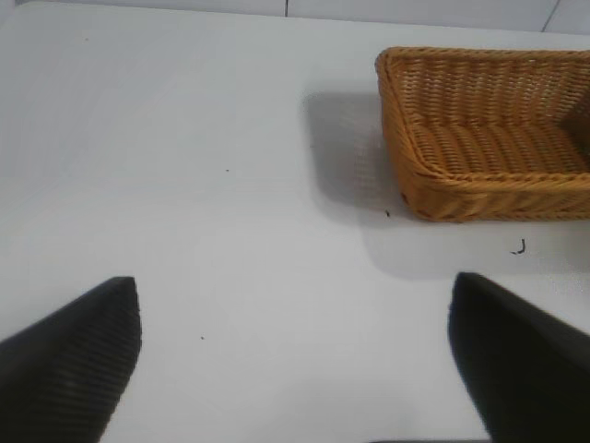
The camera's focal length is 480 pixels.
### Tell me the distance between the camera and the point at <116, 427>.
33.2 cm

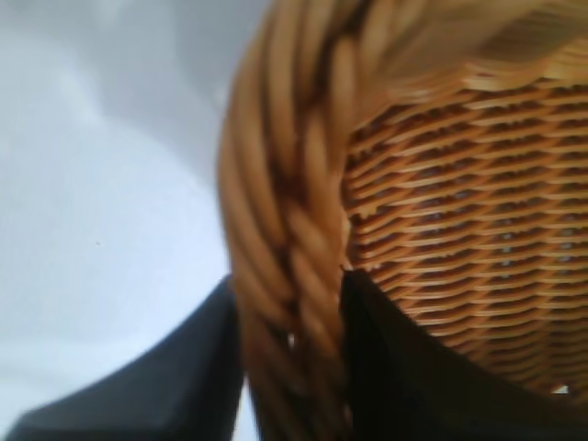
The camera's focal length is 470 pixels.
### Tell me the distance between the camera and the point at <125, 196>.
15.2 cm

